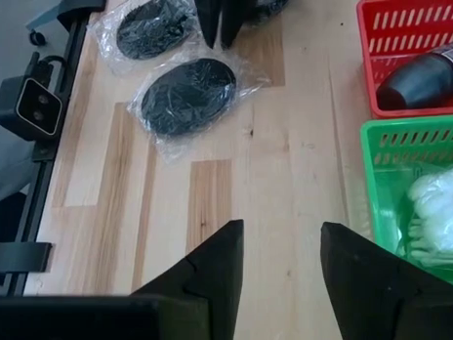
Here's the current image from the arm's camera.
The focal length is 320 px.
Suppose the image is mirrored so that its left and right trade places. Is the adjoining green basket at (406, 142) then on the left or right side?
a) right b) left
b)

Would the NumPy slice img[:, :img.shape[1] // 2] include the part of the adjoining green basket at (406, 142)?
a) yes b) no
b)

